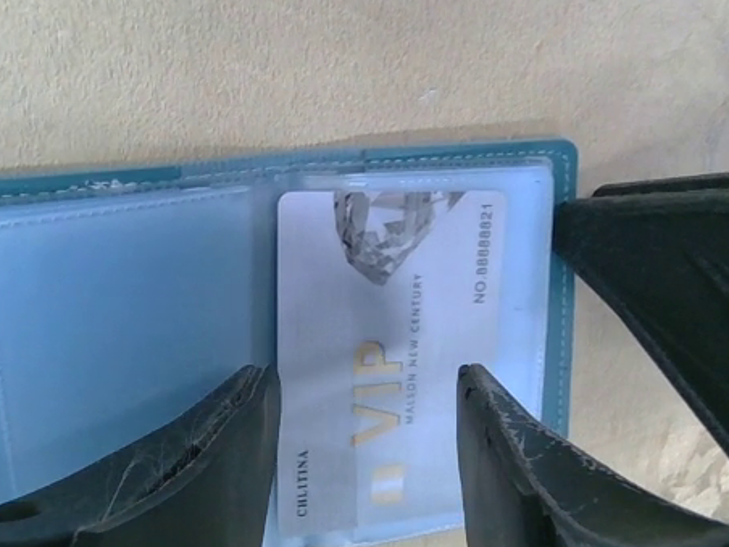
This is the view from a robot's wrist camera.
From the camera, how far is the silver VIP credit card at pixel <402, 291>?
163 mm
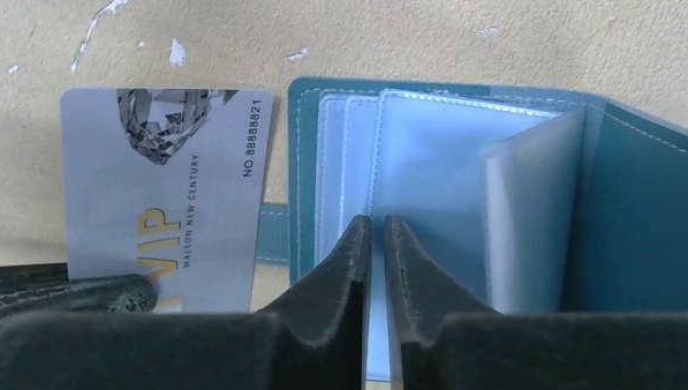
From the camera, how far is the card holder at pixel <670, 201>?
100 mm
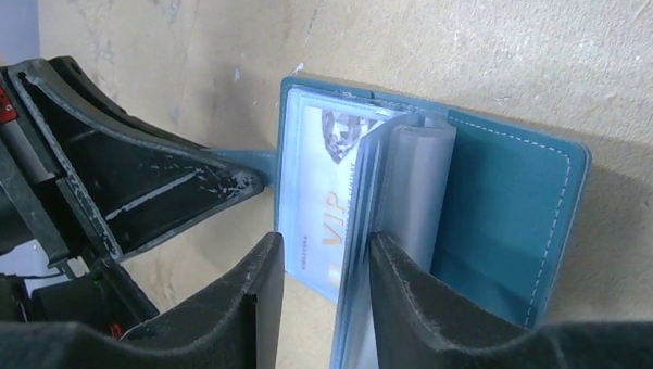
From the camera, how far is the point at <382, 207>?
135 mm
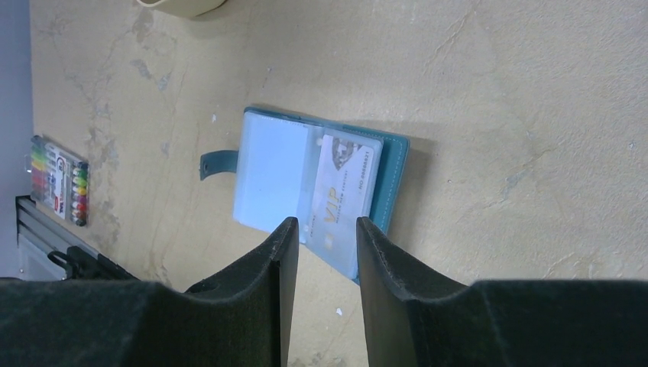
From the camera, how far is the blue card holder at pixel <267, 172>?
272 mm
